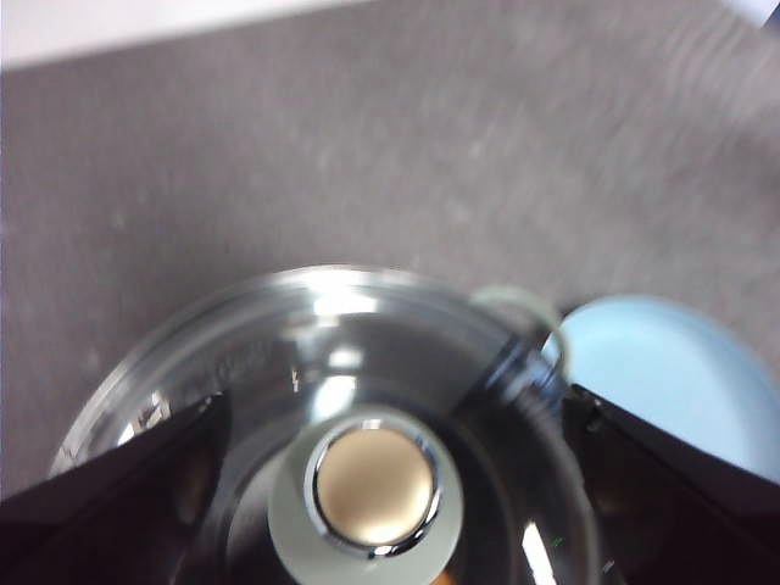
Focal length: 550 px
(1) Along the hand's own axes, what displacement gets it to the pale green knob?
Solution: 1.0 cm to the left; 5.7 cm down; 4.5 cm forward.
